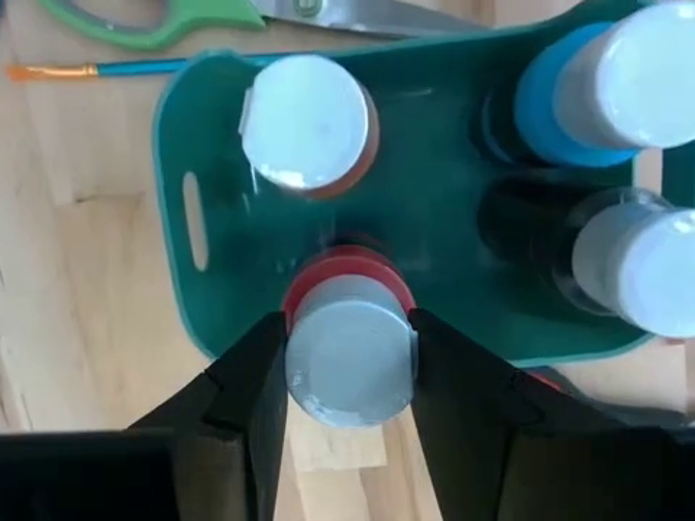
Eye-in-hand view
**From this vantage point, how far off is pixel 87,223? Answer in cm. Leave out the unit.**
20.2

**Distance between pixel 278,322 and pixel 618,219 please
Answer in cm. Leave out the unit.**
7.8

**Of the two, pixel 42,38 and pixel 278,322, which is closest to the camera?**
pixel 278,322

